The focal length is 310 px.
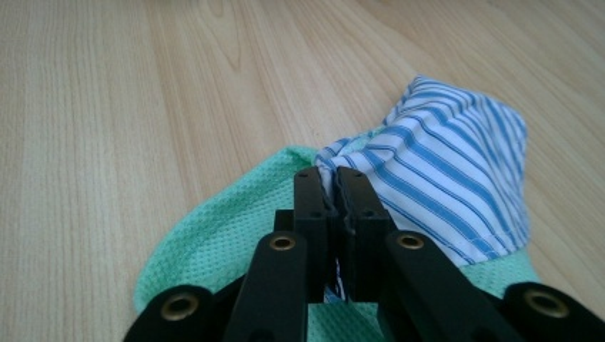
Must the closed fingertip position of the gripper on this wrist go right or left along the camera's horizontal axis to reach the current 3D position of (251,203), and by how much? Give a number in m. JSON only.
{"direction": "left", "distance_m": 0.030}

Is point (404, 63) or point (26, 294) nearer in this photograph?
point (26, 294)

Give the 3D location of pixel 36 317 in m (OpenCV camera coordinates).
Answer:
(-0.093, 0.051, 0.108)

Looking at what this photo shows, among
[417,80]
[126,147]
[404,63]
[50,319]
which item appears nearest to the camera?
[50,319]

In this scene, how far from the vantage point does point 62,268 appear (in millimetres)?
117

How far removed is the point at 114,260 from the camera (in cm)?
12.1

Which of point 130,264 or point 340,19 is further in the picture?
point 340,19

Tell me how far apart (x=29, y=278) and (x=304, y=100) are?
5.69 inches

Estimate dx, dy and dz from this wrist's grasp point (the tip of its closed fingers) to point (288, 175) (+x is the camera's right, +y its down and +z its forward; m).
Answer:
(-0.015, -0.006, 0.033)

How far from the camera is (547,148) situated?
0.187m

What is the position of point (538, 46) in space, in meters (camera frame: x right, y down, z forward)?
(0.187, -0.099, 0.242)

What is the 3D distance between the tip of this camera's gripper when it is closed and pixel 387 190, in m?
0.033

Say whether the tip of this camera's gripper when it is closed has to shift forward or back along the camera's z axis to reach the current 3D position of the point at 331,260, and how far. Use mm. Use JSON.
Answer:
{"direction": "back", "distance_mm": 24}

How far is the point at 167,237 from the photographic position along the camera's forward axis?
4.41 inches

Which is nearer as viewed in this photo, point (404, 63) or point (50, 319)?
point (50, 319)

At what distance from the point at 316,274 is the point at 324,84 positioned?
13.4 cm

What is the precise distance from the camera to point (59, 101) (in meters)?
0.152

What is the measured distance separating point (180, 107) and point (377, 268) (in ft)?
0.431

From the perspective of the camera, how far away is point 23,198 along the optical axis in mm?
127

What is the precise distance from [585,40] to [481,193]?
9.28 inches

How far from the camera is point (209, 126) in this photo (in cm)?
15.9

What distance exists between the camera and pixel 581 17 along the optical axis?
10.82 inches

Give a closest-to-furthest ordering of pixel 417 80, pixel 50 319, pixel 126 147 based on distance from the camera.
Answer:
pixel 50 319, pixel 126 147, pixel 417 80

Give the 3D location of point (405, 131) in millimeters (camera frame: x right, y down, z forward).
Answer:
(48, -18, 142)

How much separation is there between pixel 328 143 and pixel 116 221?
0.105 meters

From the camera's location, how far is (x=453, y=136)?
143 millimetres

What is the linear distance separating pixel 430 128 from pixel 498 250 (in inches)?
2.33
